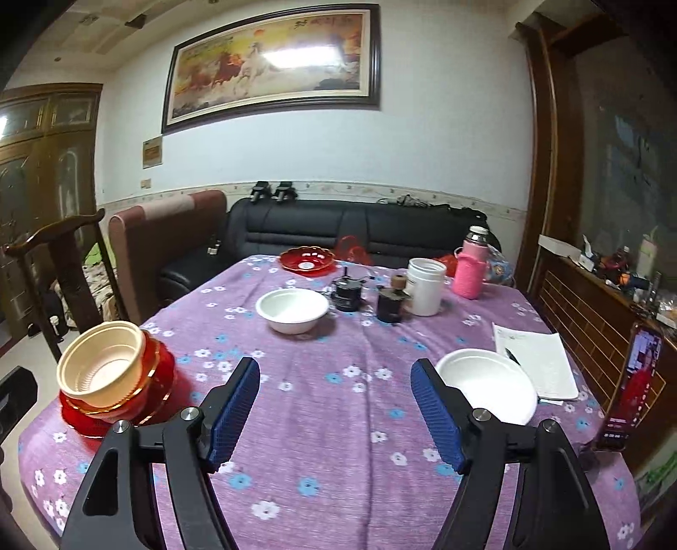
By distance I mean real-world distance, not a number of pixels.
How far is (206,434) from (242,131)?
2128mm

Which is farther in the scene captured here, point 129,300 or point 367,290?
point 129,300

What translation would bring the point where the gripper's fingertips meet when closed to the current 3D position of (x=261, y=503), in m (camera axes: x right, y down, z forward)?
(-0.072, 0.170, 0.055)

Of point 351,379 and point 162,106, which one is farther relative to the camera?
point 162,106

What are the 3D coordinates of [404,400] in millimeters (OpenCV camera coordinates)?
(97, 150, 327)

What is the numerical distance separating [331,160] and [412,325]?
4.977 feet

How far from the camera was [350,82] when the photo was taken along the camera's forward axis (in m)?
1.367

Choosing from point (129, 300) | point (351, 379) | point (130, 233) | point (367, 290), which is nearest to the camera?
point (351, 379)

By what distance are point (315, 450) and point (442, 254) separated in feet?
4.828

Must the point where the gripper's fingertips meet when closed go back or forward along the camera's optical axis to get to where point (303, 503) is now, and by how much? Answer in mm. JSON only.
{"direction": "forward", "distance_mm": 61}

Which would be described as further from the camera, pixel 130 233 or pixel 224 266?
pixel 224 266

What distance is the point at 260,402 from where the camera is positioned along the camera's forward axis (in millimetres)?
311

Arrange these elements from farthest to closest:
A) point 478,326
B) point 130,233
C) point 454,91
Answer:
point 454,91 → point 130,233 → point 478,326

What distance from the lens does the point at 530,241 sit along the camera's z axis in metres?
1.336

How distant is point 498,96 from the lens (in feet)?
3.917

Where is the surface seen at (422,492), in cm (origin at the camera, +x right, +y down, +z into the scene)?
(9.3, 20.9, 20.0)

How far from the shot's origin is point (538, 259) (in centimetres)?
121.9

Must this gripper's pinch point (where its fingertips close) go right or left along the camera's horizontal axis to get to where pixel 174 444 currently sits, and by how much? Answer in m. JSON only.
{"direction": "left", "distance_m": 0.048}

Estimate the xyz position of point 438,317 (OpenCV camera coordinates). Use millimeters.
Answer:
(229, 55, 534)

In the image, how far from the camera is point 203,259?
1.472 m

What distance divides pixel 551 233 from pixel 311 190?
63.53 inches

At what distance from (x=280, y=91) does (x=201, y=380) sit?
1961mm

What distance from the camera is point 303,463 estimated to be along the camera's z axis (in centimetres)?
23.6

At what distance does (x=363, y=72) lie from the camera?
1317mm

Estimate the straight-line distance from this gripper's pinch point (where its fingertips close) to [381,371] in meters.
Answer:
0.273

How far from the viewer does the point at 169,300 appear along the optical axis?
1.316 meters

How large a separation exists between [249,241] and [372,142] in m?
1.075
